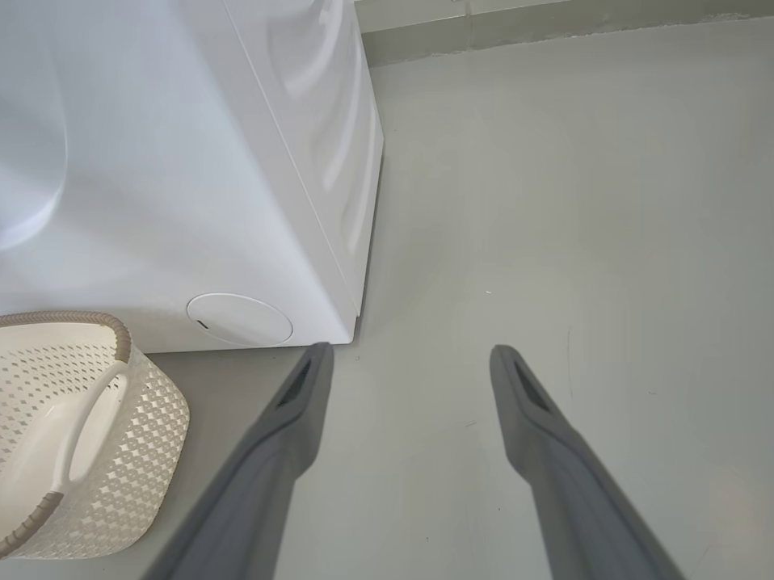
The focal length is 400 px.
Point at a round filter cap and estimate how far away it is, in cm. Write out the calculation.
Position in the image: (239, 319)
Opposite edges: (190, 300), (288, 338)
Size in pixels = √((288 - 190)² + (338 - 300)²) = 105 px
True size ≈ 10.4 cm
Distance = focal length · true size / size in pixels = 400 · 10.4 / 105 = 39.6 cm
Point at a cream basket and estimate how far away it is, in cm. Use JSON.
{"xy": [140, 437], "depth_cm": 35.5}
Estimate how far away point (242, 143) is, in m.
0.244
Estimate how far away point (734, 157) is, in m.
0.525
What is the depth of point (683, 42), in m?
0.708
